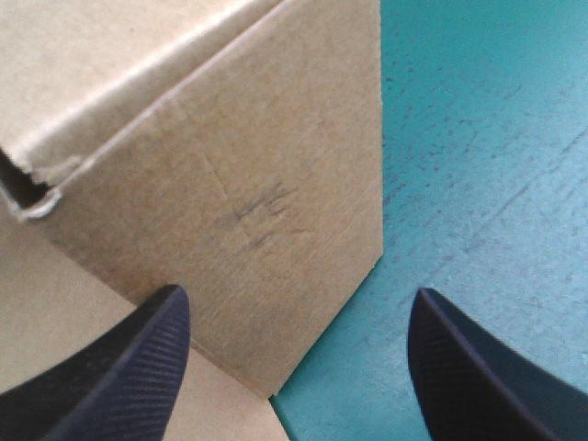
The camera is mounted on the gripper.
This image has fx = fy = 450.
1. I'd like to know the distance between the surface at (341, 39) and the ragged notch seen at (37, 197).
8.0 centimeters
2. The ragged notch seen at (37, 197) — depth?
8.1 centimeters
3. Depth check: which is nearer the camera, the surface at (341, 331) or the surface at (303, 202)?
the surface at (303, 202)
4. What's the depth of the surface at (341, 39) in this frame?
11.8 centimeters
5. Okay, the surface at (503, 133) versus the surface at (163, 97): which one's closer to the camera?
the surface at (163, 97)
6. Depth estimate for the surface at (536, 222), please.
24.9 centimeters
